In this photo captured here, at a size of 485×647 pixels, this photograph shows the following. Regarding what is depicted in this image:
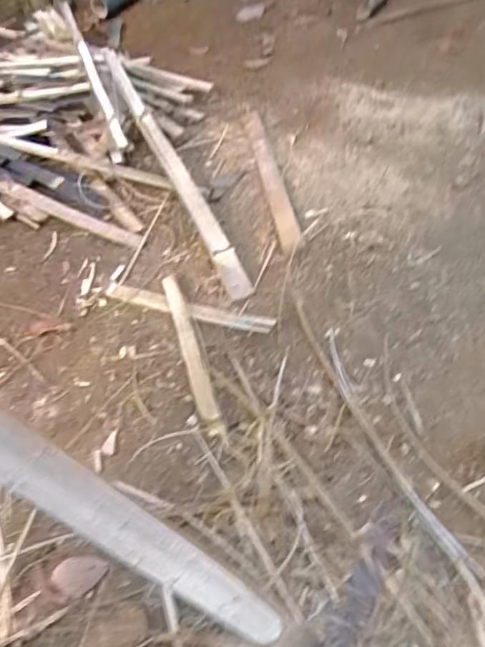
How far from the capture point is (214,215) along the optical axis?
3.416 ft

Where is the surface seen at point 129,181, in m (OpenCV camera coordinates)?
(-0.249, -0.312, 1.141)

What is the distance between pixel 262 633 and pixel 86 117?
1310 millimetres

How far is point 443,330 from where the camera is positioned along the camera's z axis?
815 millimetres

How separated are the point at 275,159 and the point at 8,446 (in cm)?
104.0

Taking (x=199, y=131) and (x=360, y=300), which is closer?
(x=360, y=300)

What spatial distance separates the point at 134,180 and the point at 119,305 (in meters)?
0.371

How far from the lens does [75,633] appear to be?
0.576 m

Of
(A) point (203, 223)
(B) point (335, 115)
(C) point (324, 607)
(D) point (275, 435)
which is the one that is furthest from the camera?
(B) point (335, 115)

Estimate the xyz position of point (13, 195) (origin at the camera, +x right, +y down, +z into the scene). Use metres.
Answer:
(-0.497, -0.279, 1.129)

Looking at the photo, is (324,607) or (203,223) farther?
(203,223)

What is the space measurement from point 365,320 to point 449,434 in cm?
22.5

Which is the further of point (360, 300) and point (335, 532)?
point (360, 300)

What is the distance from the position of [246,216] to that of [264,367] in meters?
0.375

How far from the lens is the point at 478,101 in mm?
1220

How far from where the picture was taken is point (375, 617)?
0.558 meters

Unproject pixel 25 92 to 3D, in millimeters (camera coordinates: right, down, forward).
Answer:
(-550, -585, 1316)

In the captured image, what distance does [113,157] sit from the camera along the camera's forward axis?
3.952 feet

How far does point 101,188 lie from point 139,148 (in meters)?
0.168

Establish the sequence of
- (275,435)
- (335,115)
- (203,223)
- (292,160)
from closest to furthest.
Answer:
(275,435) → (203,223) → (292,160) → (335,115)

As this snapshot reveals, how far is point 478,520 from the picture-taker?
619 millimetres

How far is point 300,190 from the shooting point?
1.074 m

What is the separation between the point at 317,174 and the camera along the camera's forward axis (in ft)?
3.610
